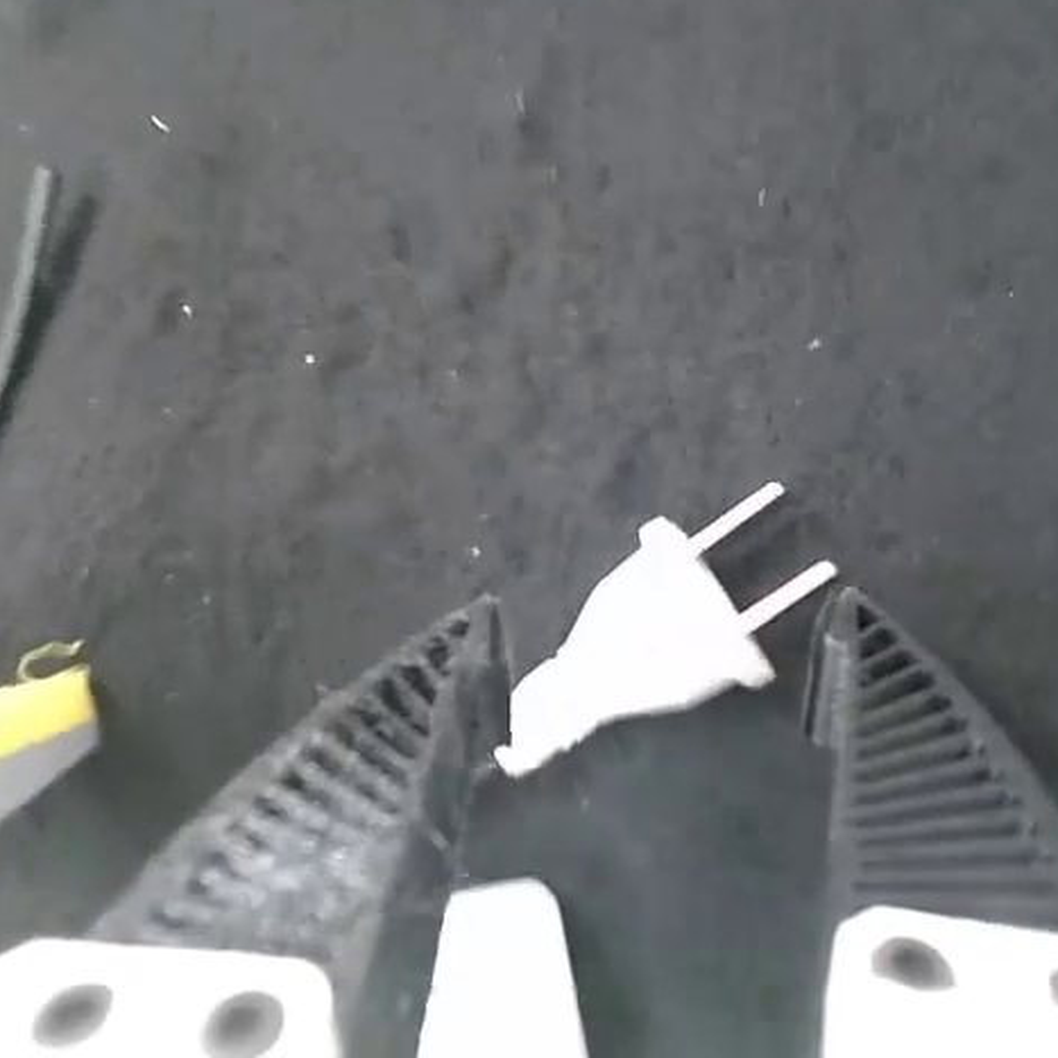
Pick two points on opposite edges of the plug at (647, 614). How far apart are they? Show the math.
Real span: about 2.3 cm
Edge pixels: (626, 557), (683, 711)
Span in the image = sqrt((683 - 626)^2 + (711 - 557)^2) = 164 px
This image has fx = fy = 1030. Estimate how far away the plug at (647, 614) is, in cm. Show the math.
Distance = focal length * real span / span in the image = 1030 * 2.3 / 164 = 14.4 cm
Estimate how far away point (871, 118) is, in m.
0.148
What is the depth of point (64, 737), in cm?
16.5
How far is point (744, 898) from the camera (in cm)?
13.4
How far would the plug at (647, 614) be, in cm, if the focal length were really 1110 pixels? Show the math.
Distance = focal length * real span / span in the image = 1110 * 2.3 / 164 = 15.6 cm
